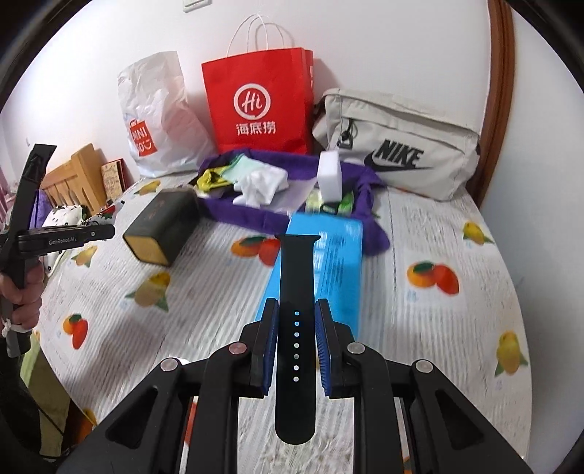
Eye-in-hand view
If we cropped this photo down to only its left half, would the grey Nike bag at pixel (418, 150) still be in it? no
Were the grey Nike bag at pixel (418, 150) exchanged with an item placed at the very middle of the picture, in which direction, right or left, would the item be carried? right
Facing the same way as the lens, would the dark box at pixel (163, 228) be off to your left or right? left
